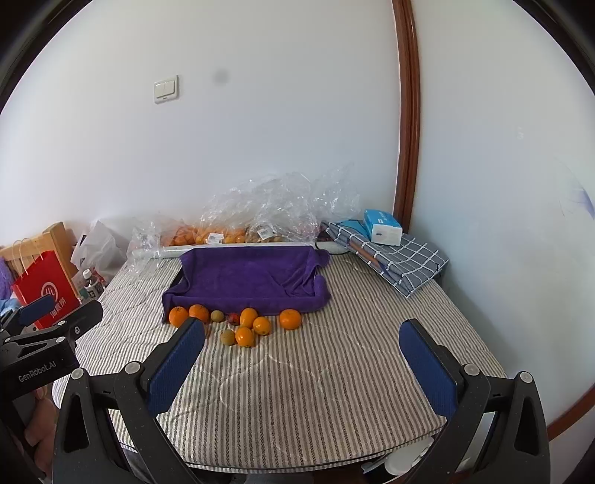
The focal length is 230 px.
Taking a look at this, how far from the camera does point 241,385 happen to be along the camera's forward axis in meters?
0.30

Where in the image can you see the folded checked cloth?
[394, 257]

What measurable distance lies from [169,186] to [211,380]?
24.68 inches

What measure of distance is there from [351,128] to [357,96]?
0.12 m

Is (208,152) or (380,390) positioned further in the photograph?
(208,152)

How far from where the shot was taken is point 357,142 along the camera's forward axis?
674mm

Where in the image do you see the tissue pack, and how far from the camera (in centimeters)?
(383, 227), 59.0 centimeters

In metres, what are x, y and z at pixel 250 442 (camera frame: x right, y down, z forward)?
(-0.067, 0.248, 0.219)

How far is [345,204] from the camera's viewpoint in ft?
2.00

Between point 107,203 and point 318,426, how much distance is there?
3.130ft

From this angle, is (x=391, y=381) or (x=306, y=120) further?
(x=306, y=120)

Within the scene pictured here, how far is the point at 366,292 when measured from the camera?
0.49m

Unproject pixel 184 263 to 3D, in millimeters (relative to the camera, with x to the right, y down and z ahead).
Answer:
(-295, 24, 525)

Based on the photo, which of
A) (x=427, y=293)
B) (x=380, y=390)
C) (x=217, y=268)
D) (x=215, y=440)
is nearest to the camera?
(x=215, y=440)

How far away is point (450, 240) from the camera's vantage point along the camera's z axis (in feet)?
1.84

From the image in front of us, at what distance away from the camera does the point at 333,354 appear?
0.35 metres

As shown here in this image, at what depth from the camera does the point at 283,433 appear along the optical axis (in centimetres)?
23.6

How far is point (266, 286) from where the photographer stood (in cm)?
50.3

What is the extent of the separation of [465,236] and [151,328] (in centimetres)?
78.0
